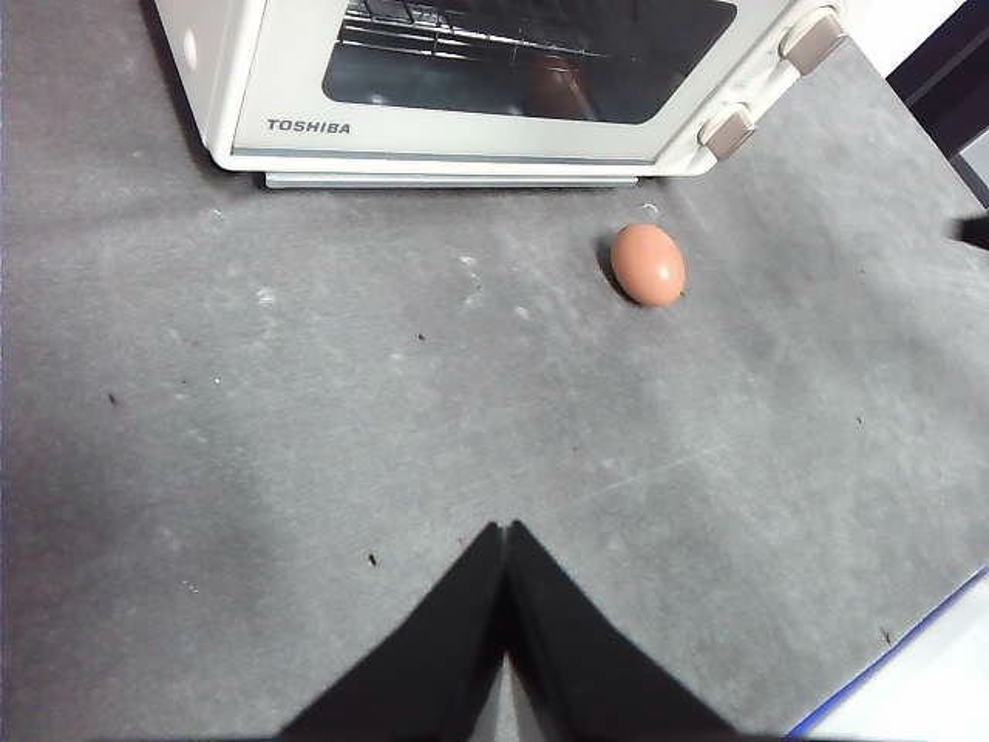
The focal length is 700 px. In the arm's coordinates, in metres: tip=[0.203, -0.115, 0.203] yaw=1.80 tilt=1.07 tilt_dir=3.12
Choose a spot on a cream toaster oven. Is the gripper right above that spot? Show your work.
Cream toaster oven: pixel (345, 93)
Going straight down, the gripper lands at: (299, 740)
Error right in the picture ≈ -0.041 m (as if seen from straight overhead; perspective puts the point's pixel right of the landing spot)
Error up in the picture ≈ 0.250 m
Picture right, in the arm's axes = (cos(yaw), sin(yaw)) = (cos(1.80), sin(1.80)) = (-0.227, 0.974)
Picture up, in the arm's axes = (-sin(yaw), cos(yaw)) = (-0.974, -0.227)
Move = error right · picture right + error up · picture up = -0.041 · (-0.227, 0.974) + 0.250 · (-0.974, -0.227) = (-0.234, -0.097) m
New position = tip + move = (0.203, -0.115) + (-0.234, -0.097) = (-0.031, -0.212) m
Distance to move = √((-0.234)² + (-0.097)²) = 0.253 m
Lined up (within 0.02 m)? 0.253 ≥ 0.02, so no
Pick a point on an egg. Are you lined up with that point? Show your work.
Egg: pixel (646, 262)
Going straight down, the gripper lands at: (299, 740)
Error right in the picture ≈ 0.164 m
Error up in the picture ≈ 0.281 m
Picture right, in the arm's axes = (cos(yaw), sin(yaw)) = (cos(1.80), sin(1.80)) = (-0.227, 0.974)
Picture up, in the arm's axes = (-sin(yaw), cos(yaw)) = (-0.974, -0.227)
Move = error right · picture right + error up · picture up = 0.164 · (-0.227, 0.974) + 0.281 · (-0.974, -0.227) = (-0.311, 0.096) m
New position = tip + move = (0.203, -0.115) + (-0.311, 0.096) = (-0.108, -0.019) m
Distance to move = √((-0.311)² + 0.096²) = 0.325 m
Lined up (within 0.02 m)? 0.325 ≥ 0.02, so no
